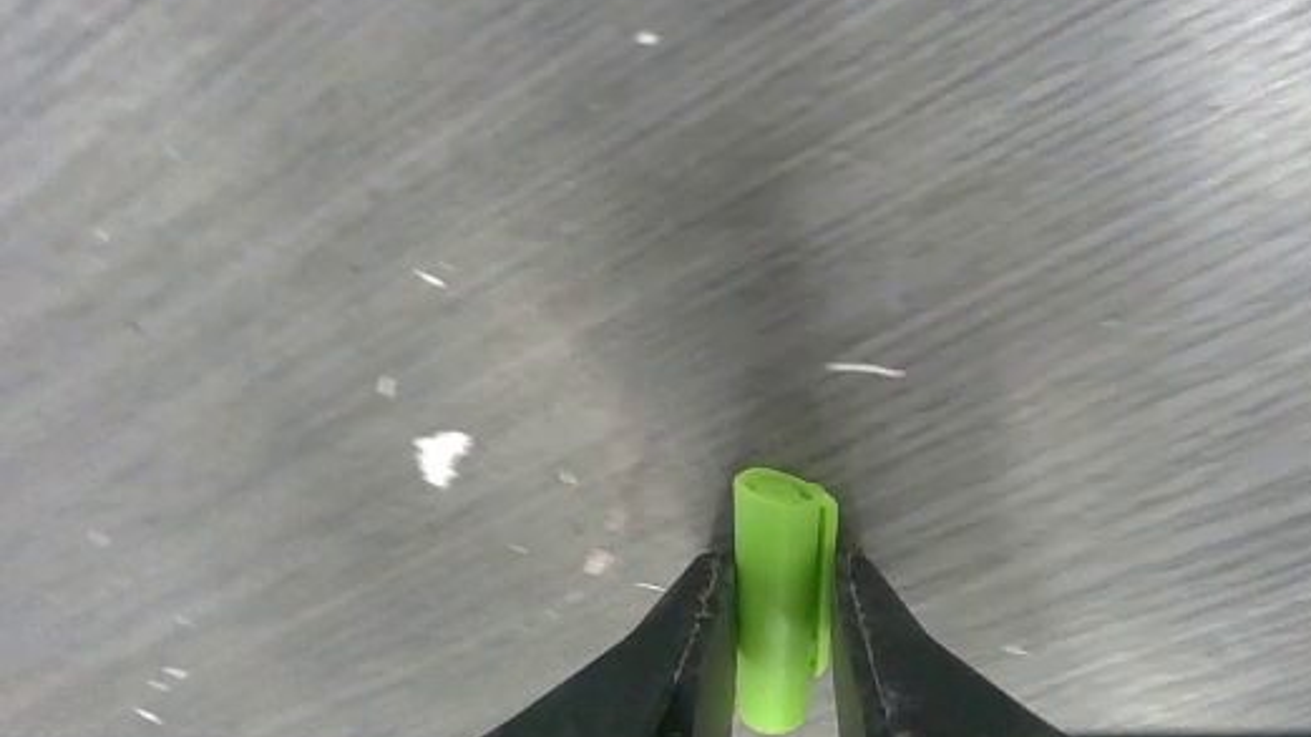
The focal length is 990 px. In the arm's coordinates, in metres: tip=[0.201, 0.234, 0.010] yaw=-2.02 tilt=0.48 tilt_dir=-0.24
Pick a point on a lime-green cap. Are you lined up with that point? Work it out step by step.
Lime-green cap: pixel (786, 516)
Spot straight below the gripper: (777, 572)
Gap right in the picture ≈ 0.002 m
Gap up in the picture ≈ 0.013 m
Picture right, in the arm's axes = (cos(yaw), sin(yaw)) = (cos(-2.02), sin(-2.02)) = (-0.434, -0.901)
Picture up, in the arm's axes = (-sin(yaw), cos(yaw)) = (0.901, -0.434)
Move = gap right · picture right + gap up · picture up = 0.002 · (-0.434, -0.901) + 0.013 · (0.901, -0.434) = (0.011, -0.007) m
Target = tip + move = (0.201, 0.234) + (0.011, -0.007) = (0.212, 0.227) m
Distance to move = √(0.011² + (-0.007)²) = 0.013 m
Lined up (within 0.02 m)? 0.013 < 0.02, so yes
